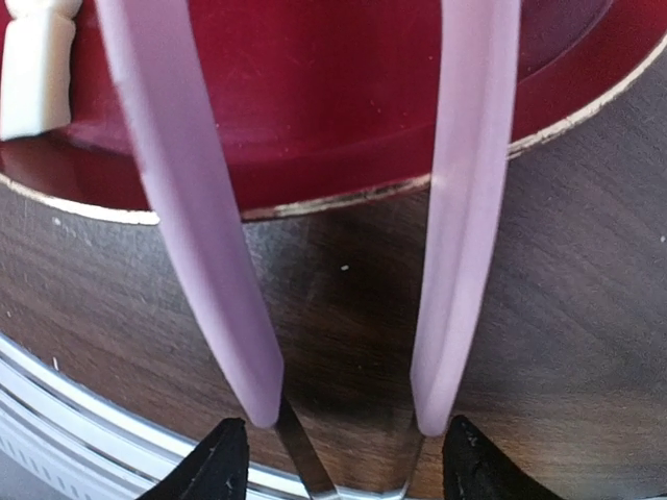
**Along the direction of approach, how far does the red plate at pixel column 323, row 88 lie ahead of the tips? In inches, please. A rough figure will do. Format: JSON**
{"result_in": 1}

**vertical distance from gripper axis to the red plate (tool frame)? In inches, please. A rough figure will do. Format: JSON Count up as positive.**
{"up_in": 4}

